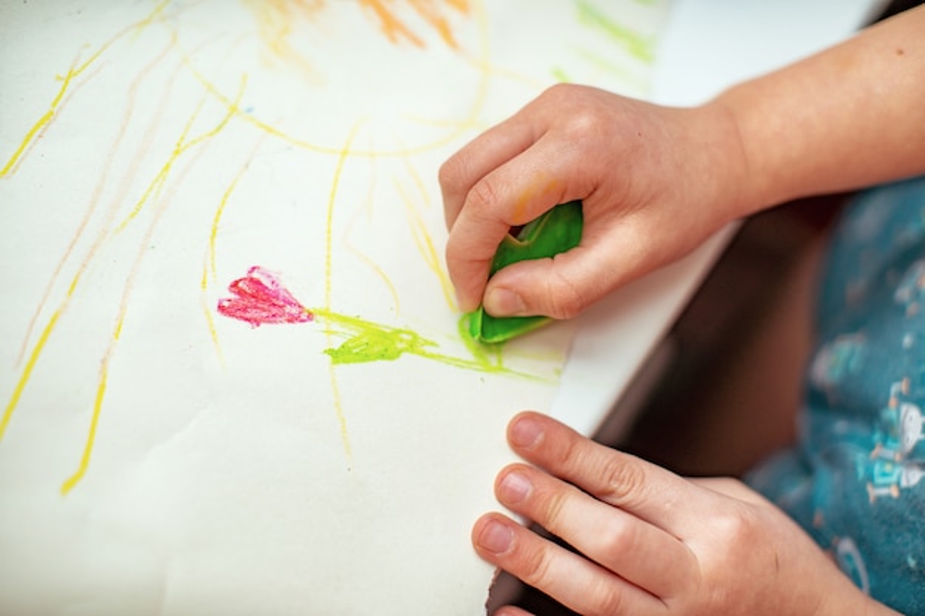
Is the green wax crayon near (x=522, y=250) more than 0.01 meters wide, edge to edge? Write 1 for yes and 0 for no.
1
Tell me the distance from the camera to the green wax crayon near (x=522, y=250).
about 0.296 meters
